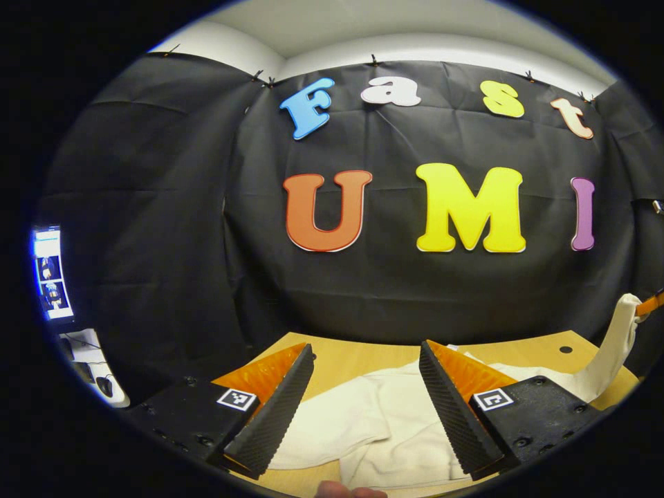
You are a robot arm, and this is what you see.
How far does the camera sit from the spot at 443,176 in m?
0.544 metres

I'd like to know the distance between the spot at 368,389 and the spot at 443,176. Give it in m.
0.653 metres

Estimate the camera's range to the spot at 200,221. Give it in m.
0.692 metres

Could you work out the distance between the spot at 258,187 and the spot at 539,342 in m?
1.120 metres

Which is the more faraway one, the spot at 209,281 or the spot at 539,342?
the spot at 209,281

Roughly how far is the spot at 347,359 from the spot at 200,221 in the actual scene in m?
0.697 metres

Tell me the distance from the camera to the spot at 347,359. Give it in m.
0.527 metres

